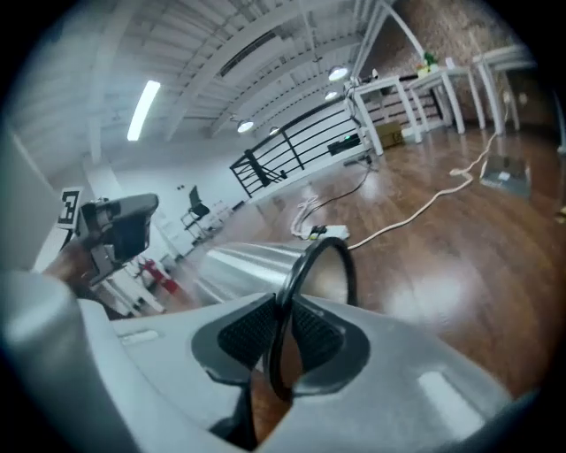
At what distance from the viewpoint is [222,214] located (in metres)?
3.343

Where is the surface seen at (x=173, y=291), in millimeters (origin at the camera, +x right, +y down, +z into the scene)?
(-1075, 633, 980)

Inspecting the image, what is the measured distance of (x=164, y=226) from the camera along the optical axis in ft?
6.678

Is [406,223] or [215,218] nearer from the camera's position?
[406,223]

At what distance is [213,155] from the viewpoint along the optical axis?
3.636 meters

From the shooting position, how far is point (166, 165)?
7.839 ft

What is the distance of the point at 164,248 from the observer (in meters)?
2.070

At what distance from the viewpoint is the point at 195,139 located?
10.124 feet

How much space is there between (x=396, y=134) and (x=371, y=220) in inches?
69.05

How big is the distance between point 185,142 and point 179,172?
1025 mm

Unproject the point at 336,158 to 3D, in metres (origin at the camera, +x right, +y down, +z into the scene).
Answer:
(0.870, -1.143, 2.045)

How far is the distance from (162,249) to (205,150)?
3.071 metres

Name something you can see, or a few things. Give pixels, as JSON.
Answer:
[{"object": "steel wall", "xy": [240, 266]}]

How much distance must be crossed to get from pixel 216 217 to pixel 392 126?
12.648ft

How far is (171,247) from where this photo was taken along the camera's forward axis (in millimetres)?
2183

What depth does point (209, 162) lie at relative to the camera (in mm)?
3466
